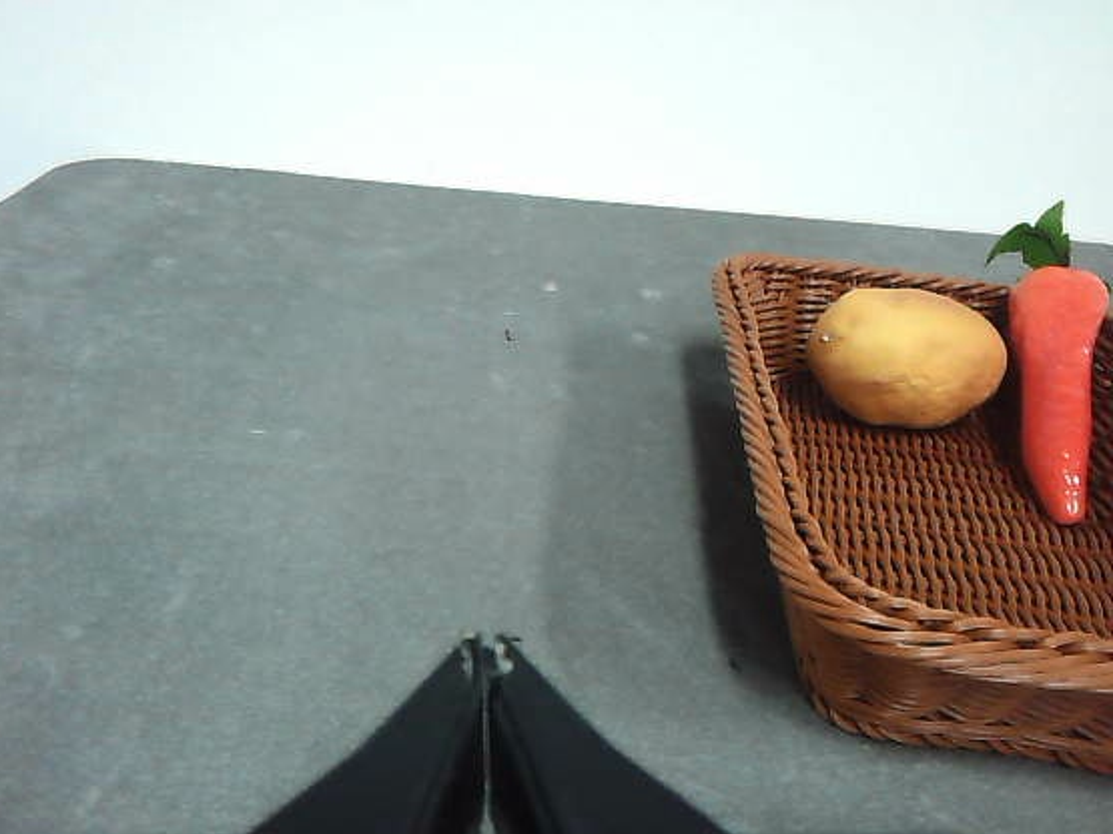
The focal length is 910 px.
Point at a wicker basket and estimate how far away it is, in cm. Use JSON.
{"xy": [873, 664], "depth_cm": 24.9}
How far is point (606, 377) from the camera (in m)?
0.464
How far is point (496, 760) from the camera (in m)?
0.109
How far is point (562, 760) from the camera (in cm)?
9.2
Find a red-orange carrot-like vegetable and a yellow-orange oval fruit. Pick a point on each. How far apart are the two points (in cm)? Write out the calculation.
Red-orange carrot-like vegetable: at (1057, 383), depth ~ 38.7 cm
Yellow-orange oval fruit: at (907, 359), depth ~ 38.1 cm
Gap across the image ~ 6.7 cm
Depth gap = 38.7 - 38.1 = 0.6 cm
Distance = sqrt(gap across the image**2 + depth gap**2) = sqrt(6.7**2 + 0.6**2) = 6.7 cm
